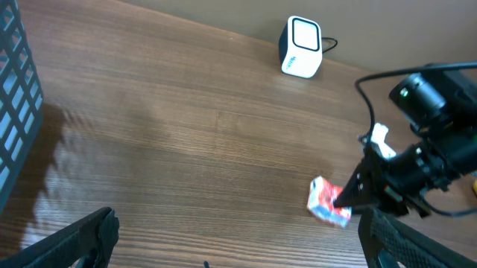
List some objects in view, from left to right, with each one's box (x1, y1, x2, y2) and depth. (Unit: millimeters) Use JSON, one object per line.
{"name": "gray plastic basket", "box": [0, 0, 43, 211], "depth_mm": 257}
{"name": "white and black cube device", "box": [279, 16, 322, 78], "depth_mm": 546}

